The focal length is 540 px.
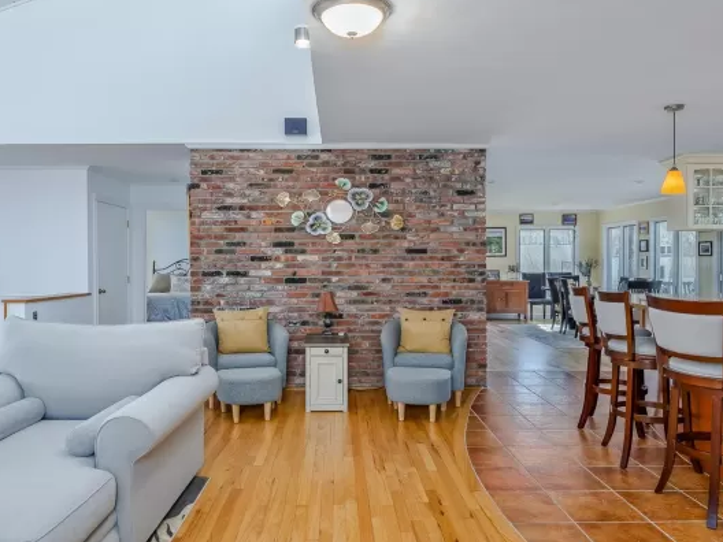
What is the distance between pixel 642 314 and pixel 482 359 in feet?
4.91

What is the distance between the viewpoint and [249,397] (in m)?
4.31

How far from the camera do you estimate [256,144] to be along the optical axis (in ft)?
17.0

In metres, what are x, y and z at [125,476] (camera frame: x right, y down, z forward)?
(-0.96, 0.83, 2.17)

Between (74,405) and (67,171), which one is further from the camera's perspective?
(67,171)

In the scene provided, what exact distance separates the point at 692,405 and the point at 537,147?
3.03m

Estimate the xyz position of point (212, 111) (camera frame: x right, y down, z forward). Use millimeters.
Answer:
(-1395, -1496, 5036)

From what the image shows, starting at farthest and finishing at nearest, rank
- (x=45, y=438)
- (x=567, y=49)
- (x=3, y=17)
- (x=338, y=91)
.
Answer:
(x=3, y=17) → (x=338, y=91) → (x=567, y=49) → (x=45, y=438)

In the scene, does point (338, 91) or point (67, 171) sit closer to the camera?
point (338, 91)

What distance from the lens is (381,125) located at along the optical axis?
450 cm

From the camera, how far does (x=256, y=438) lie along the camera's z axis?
389 cm

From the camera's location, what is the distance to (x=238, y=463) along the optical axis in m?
3.40

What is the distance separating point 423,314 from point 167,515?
281cm

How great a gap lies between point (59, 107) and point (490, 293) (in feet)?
27.4

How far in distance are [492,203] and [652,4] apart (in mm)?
8585

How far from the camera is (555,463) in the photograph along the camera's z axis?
3.44 meters

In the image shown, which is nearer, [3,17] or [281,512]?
[281,512]

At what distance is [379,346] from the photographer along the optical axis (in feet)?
17.5

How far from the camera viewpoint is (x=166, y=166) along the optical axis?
6.24m

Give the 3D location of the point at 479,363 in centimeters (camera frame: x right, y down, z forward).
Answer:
(118, 92, 543)

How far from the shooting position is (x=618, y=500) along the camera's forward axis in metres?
2.92

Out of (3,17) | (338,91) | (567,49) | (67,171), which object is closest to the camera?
(567,49)

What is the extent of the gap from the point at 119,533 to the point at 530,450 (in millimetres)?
2590
